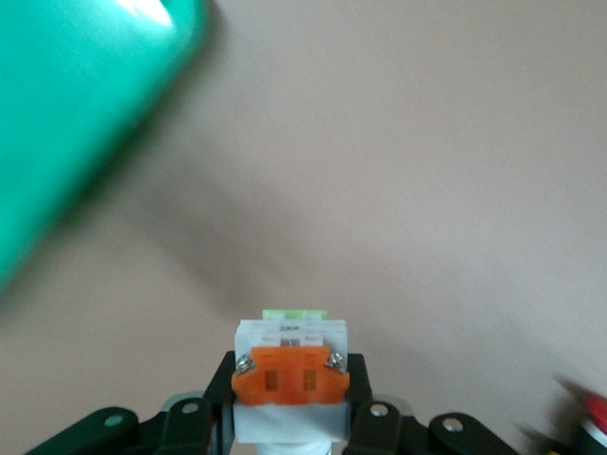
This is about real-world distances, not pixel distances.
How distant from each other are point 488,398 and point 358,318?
0.100 metres

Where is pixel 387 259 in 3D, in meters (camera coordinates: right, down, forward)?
(0.049, 0.019, 0.243)

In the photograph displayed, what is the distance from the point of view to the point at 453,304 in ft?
0.806

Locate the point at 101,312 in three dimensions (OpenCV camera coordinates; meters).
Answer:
(-0.123, 0.052, 0.256)

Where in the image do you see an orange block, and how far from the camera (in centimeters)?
[290, 376], 12.1 centimeters

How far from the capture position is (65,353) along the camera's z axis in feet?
0.856

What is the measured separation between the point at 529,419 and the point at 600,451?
39mm

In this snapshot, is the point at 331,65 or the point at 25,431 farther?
the point at 25,431

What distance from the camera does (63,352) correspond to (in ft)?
0.856

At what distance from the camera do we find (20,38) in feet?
0.762

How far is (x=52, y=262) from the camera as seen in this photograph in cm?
25.1

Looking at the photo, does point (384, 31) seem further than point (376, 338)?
No

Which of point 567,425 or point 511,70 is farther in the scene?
point 567,425

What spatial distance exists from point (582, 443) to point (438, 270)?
13.8 centimetres

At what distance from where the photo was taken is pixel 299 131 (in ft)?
0.766

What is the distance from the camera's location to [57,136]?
0.239m

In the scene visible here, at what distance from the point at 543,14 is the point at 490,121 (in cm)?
6.1

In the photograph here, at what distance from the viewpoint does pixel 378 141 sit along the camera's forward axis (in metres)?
0.233
